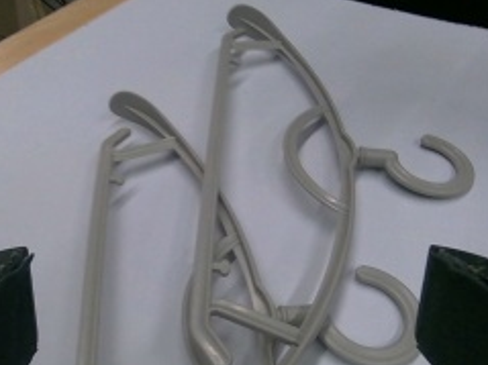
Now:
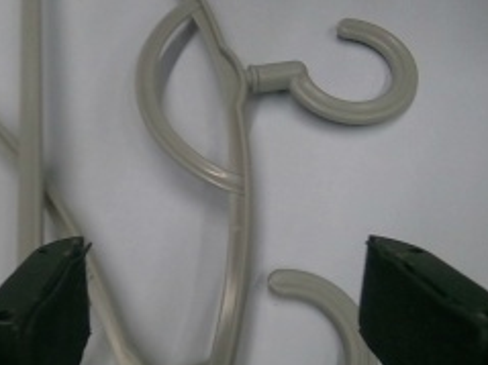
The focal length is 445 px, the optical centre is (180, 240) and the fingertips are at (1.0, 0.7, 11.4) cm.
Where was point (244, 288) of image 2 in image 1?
[340, 272]
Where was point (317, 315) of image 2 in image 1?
[387, 299]
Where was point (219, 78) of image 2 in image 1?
[337, 150]
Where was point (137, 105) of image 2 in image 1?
[283, 153]
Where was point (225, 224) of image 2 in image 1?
[333, 232]
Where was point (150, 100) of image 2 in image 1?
[292, 153]
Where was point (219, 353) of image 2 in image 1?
[319, 301]
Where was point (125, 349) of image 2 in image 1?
[256, 285]
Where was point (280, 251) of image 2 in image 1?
[366, 258]
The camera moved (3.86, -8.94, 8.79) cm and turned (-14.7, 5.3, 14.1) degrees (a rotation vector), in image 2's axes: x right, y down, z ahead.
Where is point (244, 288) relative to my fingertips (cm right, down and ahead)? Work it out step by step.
In image 1: (340, 272)
Lens distortion: small
With the camera's turn undone = (340, 272) rotated by (14.7, -5.3, -14.1) degrees = (287, 123)
Parallax in y = 123 − 288 = -165 px
Pixels from centre = 123 − 240 = -117 px
Depth = (focal length × move down − pixels from centre × move ahead) ÷ parallax = (445 × (-8.94) − (-117) × 8.79) ÷ (-165) = (-3978.3 − (-1028.43)) ÷ (-165) = -2949.87 ÷ (-165) = 17.9 cm
Right of the camera = (x − centre x) × depth ÷ focal length = (244 − 180) × 17.9 ÷ 445 = 2.6 cm
Down from the camera = (y − centre y) × depth ÷ focal length = (288 − 240) × 17.9 ÷ 445 = 1.9 cm
Offset = (right, down, depth) − fingertips = (2.6, 1.9, 17.9) − (1.0, 0.7, 11.4) = (1.6, 1.2, 6.5) cm
Is that point where the fingertips would close? no
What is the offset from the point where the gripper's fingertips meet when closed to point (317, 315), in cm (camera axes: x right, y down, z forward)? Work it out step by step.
In image 1: (387, 299)
Lens distortion: small
With the camera's turn undone = (387, 299) rotated by (14.7, -5.3, -14.1) degrees = (335, 139)
Parallax in y = 139 − 315 = -176 px
Pixels from centre = 139 − 240 = -101 px
Depth = (focal length × move down − pixels from centre × move ahead) ÷ parallax = (445 × (-8.94) − (-101) × 8.79) ÷ (-176) = (-3978.3 − (-887.79)) ÷ (-176) = -3090.51 ÷ (-176) = 17.6 cm
Right of the camera = (x − centre x) × depth ÷ focal length = (317 − 180) × 17.6 ÷ 445 = 5.4 cm
Down from the camera = (y − centre y) × depth ÷ focal length = (315 − 240) × 17.6 ÷ 445 = 3.0 cm
Offset = (right, down, depth) − fingertips = (5.4, 3.0, 17.6) − (1.0, 0.7, 11.4) = (4.4, 2.3, 6.2) cm
Is that point where the fingertips would close? no
